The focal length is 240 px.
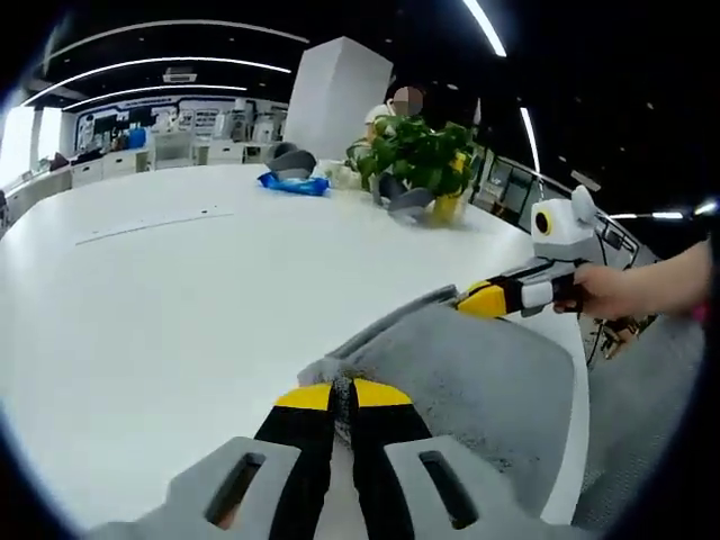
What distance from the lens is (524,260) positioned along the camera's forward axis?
0.566 metres

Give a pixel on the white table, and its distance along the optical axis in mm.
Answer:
(170, 304), 156 mm

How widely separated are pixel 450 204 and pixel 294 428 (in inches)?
26.14

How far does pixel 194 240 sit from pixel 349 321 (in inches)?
8.62

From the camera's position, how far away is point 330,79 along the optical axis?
2.419 meters

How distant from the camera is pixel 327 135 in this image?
2.838 m

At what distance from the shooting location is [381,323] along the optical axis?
0.158 meters

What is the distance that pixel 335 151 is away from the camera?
3014mm

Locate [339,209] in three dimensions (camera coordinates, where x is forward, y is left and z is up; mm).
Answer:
(486, 25, 134)

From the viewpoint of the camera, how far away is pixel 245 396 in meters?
0.117

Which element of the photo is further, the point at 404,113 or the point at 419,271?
the point at 404,113

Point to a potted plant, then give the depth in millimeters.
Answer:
(422, 151), 524 millimeters

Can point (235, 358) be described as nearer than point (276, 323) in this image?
Yes

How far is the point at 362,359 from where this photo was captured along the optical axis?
0.130 meters

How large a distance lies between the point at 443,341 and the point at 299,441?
127 millimetres

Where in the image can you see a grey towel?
[479,378]

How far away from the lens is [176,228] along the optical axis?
0.868 ft

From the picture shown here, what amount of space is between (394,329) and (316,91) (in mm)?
3660

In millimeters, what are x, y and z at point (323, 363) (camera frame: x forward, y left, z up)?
(125, 15, -50)

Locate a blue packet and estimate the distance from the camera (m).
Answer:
(296,183), 0.530 m

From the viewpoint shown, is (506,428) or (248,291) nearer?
(506,428)
